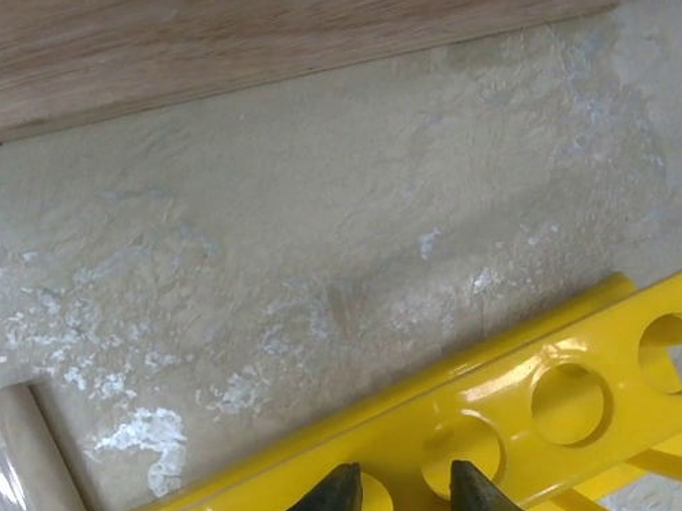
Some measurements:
Must the end effector translate rightward to align with the yellow holed rack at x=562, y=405? Reply YES or NO.
YES
How much more must the gripper move forward for its fingers to be level with the yellow holed rack?
1.8 cm
